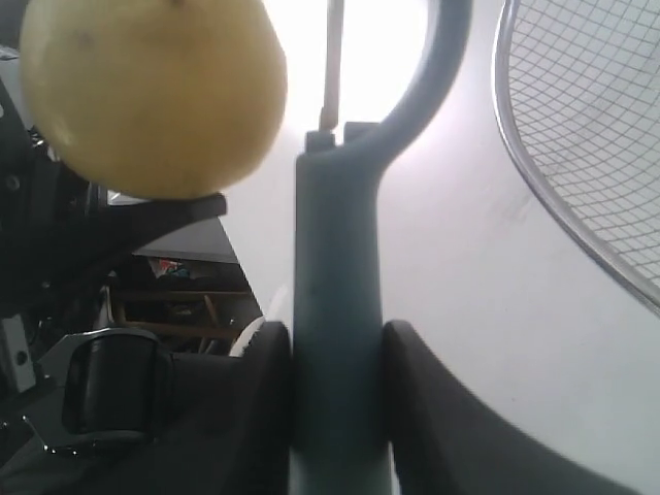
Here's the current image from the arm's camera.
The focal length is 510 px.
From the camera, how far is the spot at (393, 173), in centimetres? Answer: 39.5
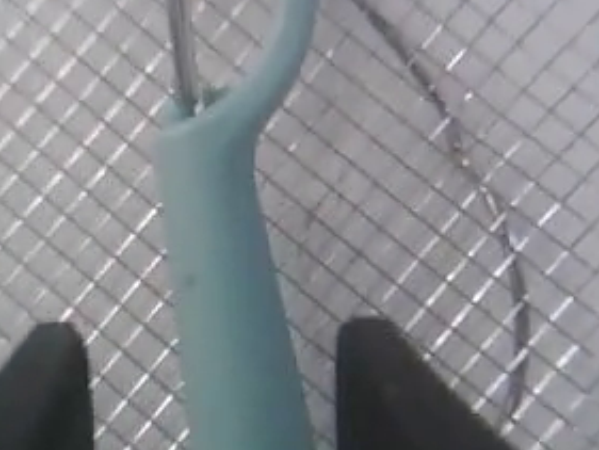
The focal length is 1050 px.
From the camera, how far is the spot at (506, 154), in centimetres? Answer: 21.2
